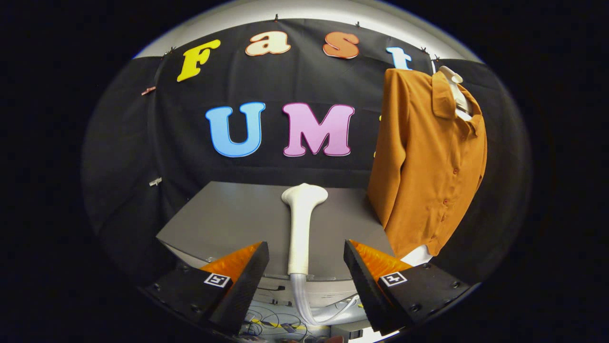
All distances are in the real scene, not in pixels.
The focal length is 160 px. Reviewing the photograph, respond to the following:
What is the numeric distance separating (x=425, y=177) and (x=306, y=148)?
0.606m

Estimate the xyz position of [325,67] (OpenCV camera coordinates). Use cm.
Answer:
(9.2, -63.1, 58.9)

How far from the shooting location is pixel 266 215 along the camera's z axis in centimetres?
36.2

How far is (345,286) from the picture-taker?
7.32 inches

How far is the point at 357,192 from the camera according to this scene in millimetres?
482

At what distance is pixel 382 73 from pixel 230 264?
1042 millimetres

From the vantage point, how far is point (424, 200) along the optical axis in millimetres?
297

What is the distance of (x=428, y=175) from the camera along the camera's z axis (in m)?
0.277

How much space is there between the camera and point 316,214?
1.225 feet

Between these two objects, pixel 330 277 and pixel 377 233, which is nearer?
pixel 330 277

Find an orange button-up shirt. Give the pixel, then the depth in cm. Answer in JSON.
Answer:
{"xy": [428, 162], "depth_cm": 26.6}

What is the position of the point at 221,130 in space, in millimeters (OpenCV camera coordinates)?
(-431, -275, 670)

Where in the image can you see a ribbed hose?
(305, 300)

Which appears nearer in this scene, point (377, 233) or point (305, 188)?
point (377, 233)

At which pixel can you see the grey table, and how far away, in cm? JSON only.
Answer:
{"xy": [223, 218], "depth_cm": 33.1}

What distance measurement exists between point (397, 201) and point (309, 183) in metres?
0.624

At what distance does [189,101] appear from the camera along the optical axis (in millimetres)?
551

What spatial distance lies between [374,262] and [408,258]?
1.335 ft

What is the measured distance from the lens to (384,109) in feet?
0.858

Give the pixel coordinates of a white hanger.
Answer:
[456,90]

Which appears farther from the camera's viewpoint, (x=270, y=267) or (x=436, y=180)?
(x=436, y=180)
